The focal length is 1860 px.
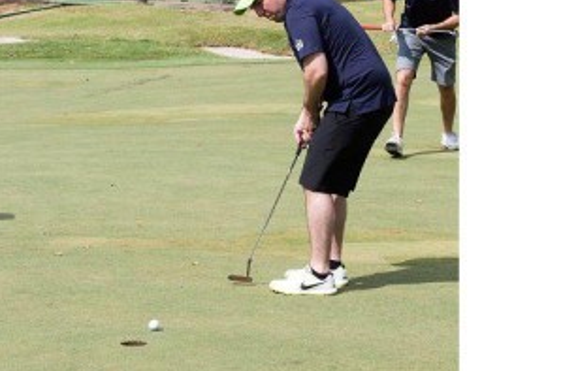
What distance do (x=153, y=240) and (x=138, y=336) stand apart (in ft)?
9.47

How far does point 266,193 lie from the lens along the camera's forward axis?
13.4 m

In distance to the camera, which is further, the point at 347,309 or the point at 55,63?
the point at 55,63

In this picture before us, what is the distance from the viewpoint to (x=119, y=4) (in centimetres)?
4105

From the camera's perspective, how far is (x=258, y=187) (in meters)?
13.7

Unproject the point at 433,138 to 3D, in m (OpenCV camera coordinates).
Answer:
(1.31, -0.42, 16.84)

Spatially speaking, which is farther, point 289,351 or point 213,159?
point 213,159

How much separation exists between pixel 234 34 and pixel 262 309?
2514cm

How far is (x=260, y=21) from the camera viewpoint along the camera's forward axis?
124ft

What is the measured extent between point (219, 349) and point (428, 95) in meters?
13.1

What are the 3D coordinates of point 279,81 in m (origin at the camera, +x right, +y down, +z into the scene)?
(-0.12, -1.28, 23.00)

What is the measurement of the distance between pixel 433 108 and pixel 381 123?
9.87 m

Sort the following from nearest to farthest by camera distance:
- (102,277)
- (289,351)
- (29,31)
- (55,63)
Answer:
(289,351), (102,277), (55,63), (29,31)

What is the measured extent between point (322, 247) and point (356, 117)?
27.2 inches

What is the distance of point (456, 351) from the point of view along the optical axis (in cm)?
811

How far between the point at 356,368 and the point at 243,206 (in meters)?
5.02

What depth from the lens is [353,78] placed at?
9.61 m

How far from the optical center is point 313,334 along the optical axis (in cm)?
863

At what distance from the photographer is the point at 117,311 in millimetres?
9065

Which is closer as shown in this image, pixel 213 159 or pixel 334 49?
pixel 334 49

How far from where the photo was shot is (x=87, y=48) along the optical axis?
31.3 m

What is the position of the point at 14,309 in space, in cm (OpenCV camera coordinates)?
(-134, 61, 905)

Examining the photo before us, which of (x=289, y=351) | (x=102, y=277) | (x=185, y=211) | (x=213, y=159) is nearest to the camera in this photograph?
(x=289, y=351)
